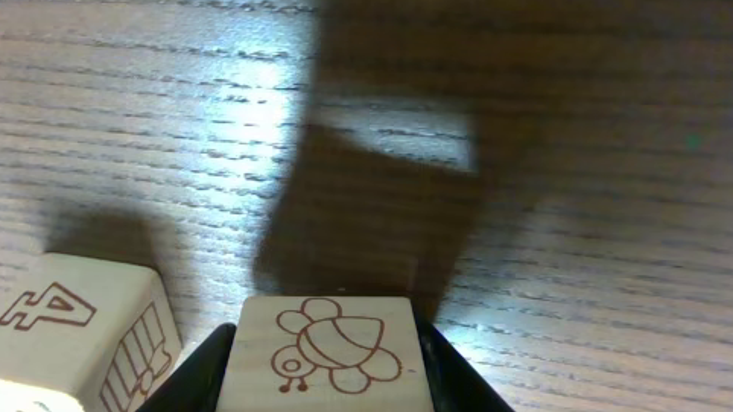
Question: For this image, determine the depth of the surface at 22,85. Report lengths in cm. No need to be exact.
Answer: 8

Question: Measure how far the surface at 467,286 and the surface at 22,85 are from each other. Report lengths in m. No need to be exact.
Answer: 0.08

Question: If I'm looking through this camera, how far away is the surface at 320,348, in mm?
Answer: 79

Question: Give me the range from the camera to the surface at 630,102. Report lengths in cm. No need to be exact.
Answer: 7

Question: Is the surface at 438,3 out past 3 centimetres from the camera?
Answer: Yes.

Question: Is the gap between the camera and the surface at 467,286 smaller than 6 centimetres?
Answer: No.

